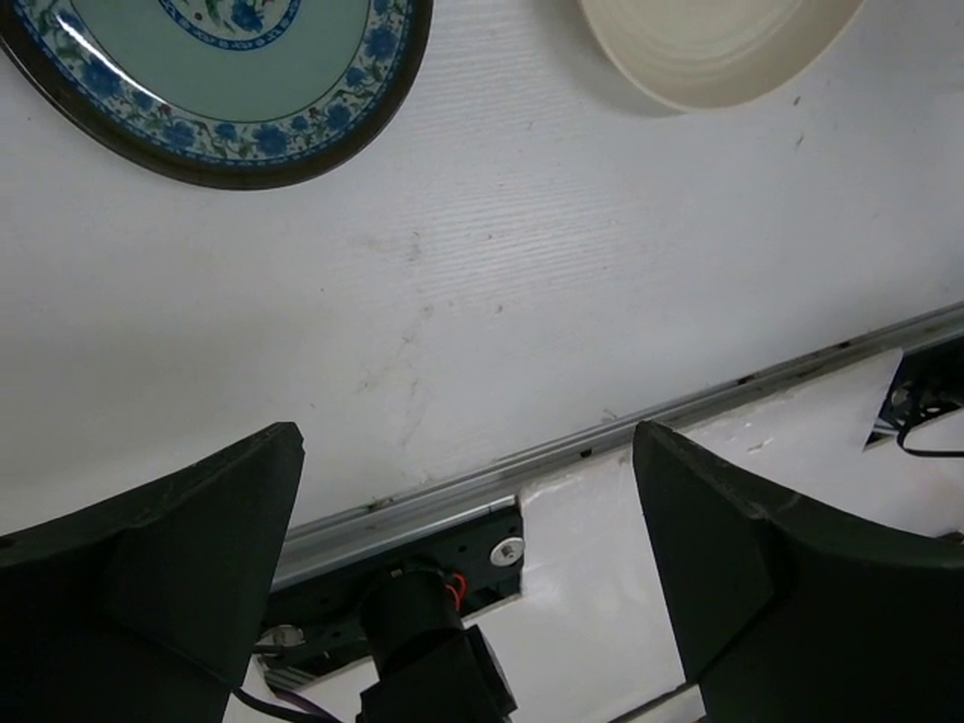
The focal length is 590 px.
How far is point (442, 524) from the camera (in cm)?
41.4
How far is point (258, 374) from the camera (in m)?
0.299
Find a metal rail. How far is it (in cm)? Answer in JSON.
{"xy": [323, 546], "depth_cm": 37.9}
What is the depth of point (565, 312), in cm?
36.2
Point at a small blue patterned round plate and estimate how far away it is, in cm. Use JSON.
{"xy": [222, 94], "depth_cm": 22.7}
